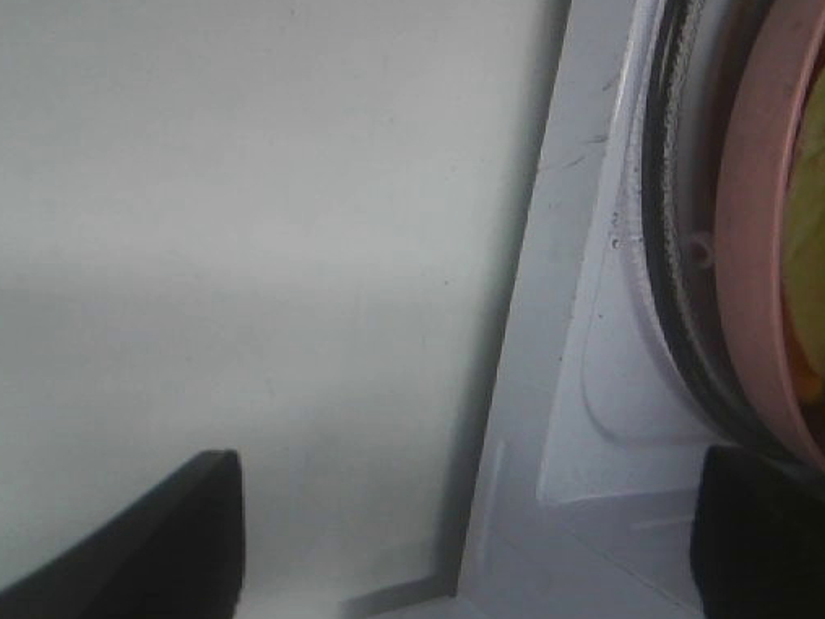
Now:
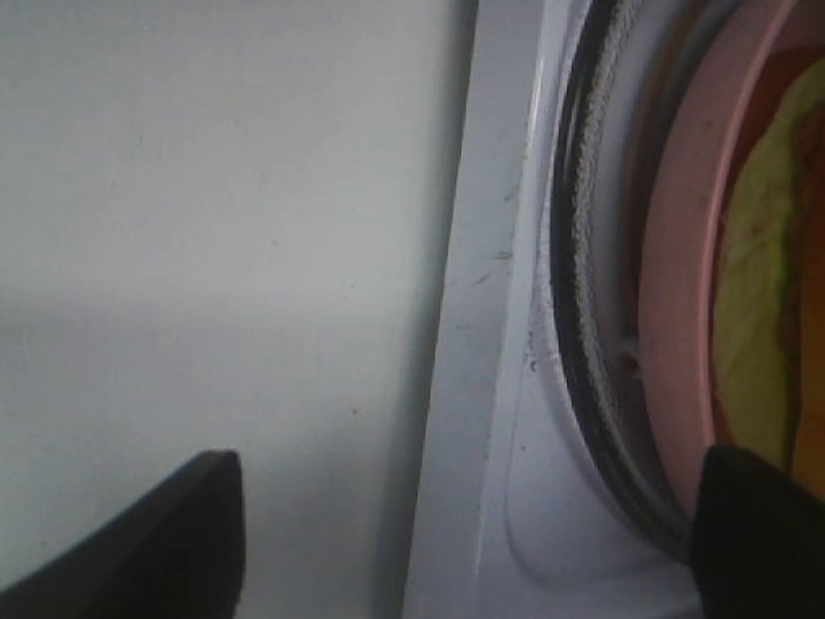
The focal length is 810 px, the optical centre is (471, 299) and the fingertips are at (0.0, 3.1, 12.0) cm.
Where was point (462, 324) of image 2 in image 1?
[553, 203]
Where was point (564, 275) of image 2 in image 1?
[653, 159]
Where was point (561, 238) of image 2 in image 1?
[653, 124]
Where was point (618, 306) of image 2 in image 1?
[693, 201]
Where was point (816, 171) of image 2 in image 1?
out of view
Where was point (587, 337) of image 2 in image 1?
[667, 219]
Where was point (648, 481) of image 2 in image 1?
[711, 364]
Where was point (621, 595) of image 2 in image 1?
[674, 461]
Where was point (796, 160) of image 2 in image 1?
out of view
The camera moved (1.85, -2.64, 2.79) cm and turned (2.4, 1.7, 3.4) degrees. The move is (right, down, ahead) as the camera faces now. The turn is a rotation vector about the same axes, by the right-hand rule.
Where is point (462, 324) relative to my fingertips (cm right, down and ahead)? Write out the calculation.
Same point in image 1: (553, 203)
Lens distortion: small
With the camera's turn undone = (553, 203) rotated by (-2.4, -1.7, -3.4) degrees = (524, 233)
Disparity in y = 233 - 324 = -91 px
Pixels from centre = 233 - 299 = -66 px
Depth = (focal length * move down - pixels from centre * move ahead) / disparity = (810 * (-2.64) - (-66) * 2.79) / (-91) = (-2138.4 - (-184.14)) / (-91) = -1954.26 / (-91) = 21.5 cm
Right of the camera = (x - centre x) * depth / focal length = (462 - 471) * 21.5 / 810 = -0.2 cm
Down from the camera = (y - centre y) * depth / focal length = (324 - 299) * 21.5 / 810 = 0.7 cm
Offset = (right, down, depth) - fingertips = (-0.2, 0.7, 21.5) - (0.0, 3.1, 12.0) = (-0.2, -2.4, 9.5) cm
Is that point where the fingertips would close? no
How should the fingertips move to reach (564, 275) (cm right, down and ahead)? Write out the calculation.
Same point in image 1: (653, 159)
Lens distortion: small
With the camera's turn undone = (653, 159) rotated by (-2.4, -1.7, -3.4) degrees = (619, 185)
Disparity in y = 185 - 275 = -90 px
Pixels from centre = 185 - 299 = -114 px
Depth = (focal length * move down - pixels from centre * move ahead) / disparity = (810 * (-2.64) - (-114) * 2.79) / (-90) = (-2138.4 - (-318.06)) / (-90) = -1820.34 / (-90) = 20.2 cm
Right of the camera = (x - centre x) * depth / focal length = (564 - 471) * 20.2 / 810 = 2.3 cm
Down from the camera = (y - centre y) * depth / focal length = (275 - 299) * 20.2 / 810 = -0.6 cm
Offset = (right, down, depth) - fingertips = (2.3, -0.6, 20.2) - (0.0, 3.1, 12.0) = (2.3, -3.7, 8.2) cm
Is that point where the fingertips would close? no
